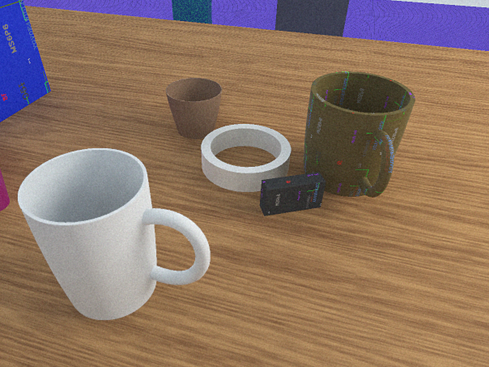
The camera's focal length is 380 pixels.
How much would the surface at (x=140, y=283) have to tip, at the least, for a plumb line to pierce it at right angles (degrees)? 85°
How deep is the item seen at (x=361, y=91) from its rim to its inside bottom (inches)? 3.6 inches
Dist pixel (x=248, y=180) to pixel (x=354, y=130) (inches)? 4.3 inches
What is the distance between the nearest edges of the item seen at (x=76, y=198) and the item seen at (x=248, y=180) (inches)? 4.3 inches
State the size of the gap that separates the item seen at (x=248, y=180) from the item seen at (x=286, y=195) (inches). 0.9 inches
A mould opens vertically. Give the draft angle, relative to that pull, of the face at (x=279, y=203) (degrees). 0°
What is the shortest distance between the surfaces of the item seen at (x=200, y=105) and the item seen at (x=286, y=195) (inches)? 5.1 inches
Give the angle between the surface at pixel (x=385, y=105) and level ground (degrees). 89°
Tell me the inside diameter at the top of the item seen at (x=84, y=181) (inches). 2.8 inches
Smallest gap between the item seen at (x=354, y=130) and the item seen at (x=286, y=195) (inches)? 0.5 inches
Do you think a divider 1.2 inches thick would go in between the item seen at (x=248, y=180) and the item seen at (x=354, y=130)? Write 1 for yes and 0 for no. 0
